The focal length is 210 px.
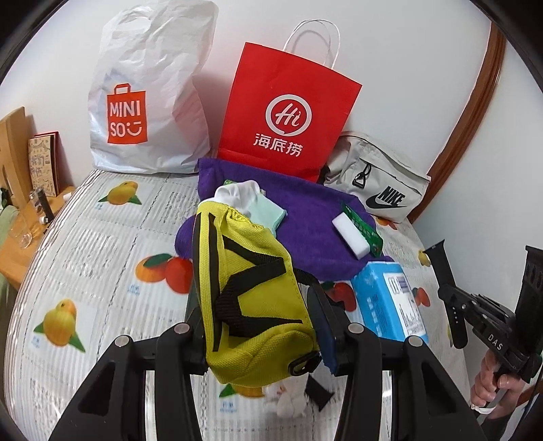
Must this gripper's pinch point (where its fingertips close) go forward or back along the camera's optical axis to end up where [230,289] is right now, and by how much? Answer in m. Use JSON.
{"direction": "back", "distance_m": 0.033}

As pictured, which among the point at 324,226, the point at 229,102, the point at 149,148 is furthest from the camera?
the point at 324,226

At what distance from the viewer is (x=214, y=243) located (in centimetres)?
10.6

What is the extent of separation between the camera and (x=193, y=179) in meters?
0.378

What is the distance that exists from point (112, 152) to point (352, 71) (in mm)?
550

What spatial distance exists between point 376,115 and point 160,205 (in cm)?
56.7

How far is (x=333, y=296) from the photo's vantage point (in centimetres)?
30.0

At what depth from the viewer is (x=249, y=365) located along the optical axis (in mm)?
78

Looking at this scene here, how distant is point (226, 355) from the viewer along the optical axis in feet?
0.247

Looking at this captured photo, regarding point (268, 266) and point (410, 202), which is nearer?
point (268, 266)

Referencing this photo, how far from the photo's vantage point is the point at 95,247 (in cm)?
21.9

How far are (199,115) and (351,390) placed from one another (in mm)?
401

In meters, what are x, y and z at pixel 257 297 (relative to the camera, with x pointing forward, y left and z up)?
(0.113, 0.006, -0.034)

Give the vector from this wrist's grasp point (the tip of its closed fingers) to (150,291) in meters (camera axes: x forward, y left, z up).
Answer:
(0.087, 0.142, -0.032)

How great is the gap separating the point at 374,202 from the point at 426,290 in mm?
262

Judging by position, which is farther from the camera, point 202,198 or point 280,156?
point 280,156

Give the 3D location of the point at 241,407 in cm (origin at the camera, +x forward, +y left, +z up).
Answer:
(16.2, 2.9, -18.1)

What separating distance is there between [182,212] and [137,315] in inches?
6.97

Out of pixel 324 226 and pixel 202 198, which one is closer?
pixel 202 198

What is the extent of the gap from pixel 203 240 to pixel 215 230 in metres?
0.012

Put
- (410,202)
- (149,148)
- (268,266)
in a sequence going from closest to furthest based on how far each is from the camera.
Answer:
1. (268,266)
2. (149,148)
3. (410,202)

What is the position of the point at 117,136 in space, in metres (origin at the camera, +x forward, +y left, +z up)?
(0.248, 0.248, 0.163)

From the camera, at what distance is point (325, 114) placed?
335 millimetres

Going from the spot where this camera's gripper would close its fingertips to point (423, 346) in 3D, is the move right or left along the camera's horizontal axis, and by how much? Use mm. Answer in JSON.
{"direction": "right", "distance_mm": 62}

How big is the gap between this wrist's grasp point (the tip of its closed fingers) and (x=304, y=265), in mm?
165

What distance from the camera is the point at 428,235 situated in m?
0.621

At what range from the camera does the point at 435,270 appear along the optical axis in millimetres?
175
